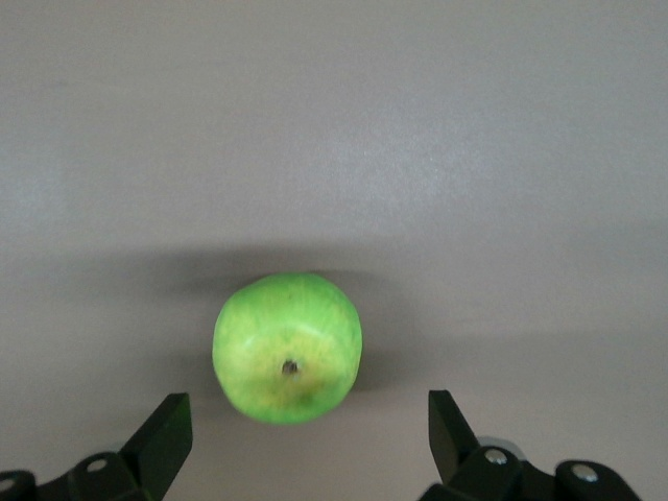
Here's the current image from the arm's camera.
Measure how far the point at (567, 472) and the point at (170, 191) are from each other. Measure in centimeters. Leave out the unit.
23.1
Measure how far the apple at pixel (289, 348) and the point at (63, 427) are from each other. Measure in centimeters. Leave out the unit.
18.2
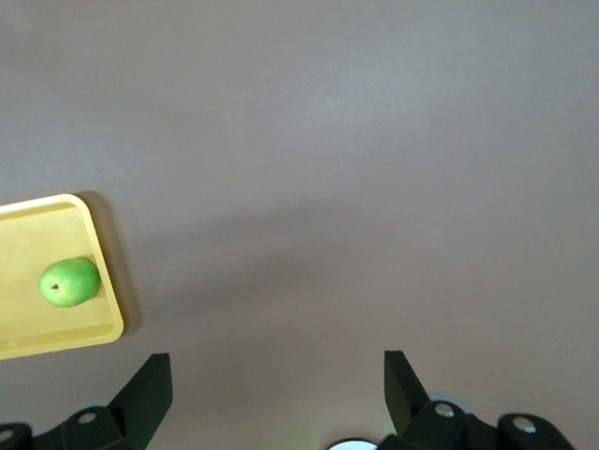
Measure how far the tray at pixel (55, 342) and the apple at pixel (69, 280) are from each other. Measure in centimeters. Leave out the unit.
15.6
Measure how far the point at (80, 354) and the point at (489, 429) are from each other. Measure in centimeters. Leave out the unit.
75.5
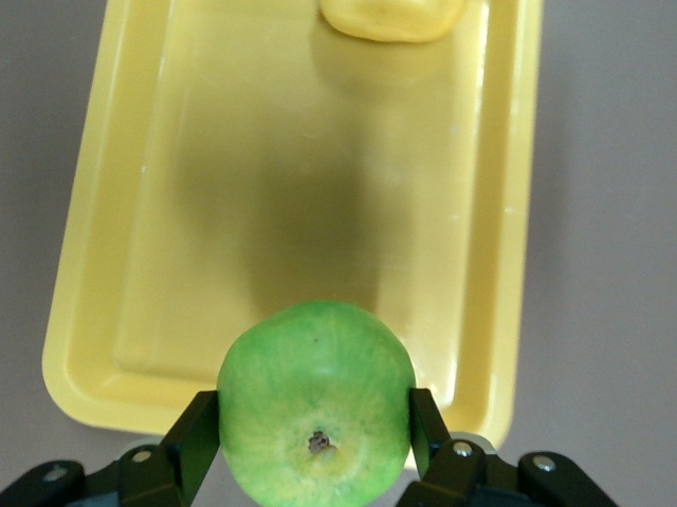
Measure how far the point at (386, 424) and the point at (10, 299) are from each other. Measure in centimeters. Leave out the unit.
26.3
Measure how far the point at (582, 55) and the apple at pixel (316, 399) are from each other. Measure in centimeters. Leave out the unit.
28.2
